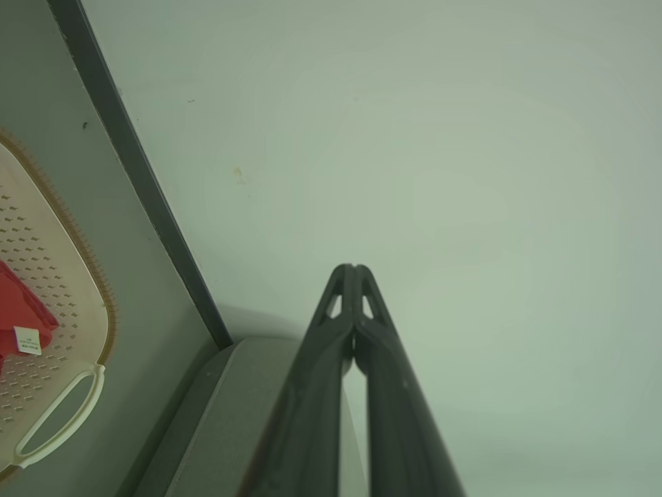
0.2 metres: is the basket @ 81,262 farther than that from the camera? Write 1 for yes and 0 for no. 1
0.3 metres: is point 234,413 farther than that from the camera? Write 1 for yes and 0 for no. 1
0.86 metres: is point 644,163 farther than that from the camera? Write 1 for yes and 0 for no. 0
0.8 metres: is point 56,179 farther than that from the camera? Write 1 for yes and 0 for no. 0
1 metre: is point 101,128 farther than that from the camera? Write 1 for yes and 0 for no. 0
